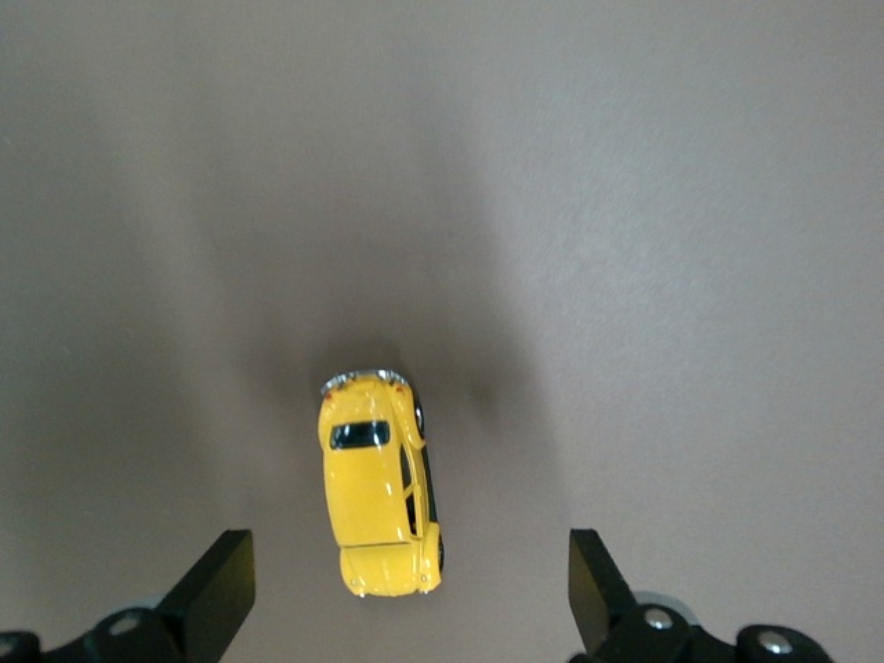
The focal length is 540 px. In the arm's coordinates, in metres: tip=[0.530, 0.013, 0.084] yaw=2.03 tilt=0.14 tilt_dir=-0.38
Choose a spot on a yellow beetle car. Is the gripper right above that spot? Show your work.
Yellow beetle car: at (379, 484)
Spot straight below the gripper: (445, 432)
Error right in the image ≈ -0.025 m
Error up in the image ≈ -0.009 m
Image right, in the arm's axes = (cos(yaw), sin(yaw)) = (cos(2.03), sin(2.03)) = (-0.443, 0.896)
Image up, in the arm's axes = (-sin(yaw), cos(yaw)) = (-0.896, -0.443)
Move = error right × image right + error up × image up = -0.025 × (-0.443, 0.896) + (-0.009) × (-0.896, -0.443) = (0.019, -0.018) m
Goal = tip + move = (0.530, 0.013) + (0.019, -0.018) = (0.549, -0.005) m
Length of the move = √(0.019² + (-0.018)²) = 0.026 m
Lined up (within 0.02 m)? 0.026 ≥ 0.02, so no
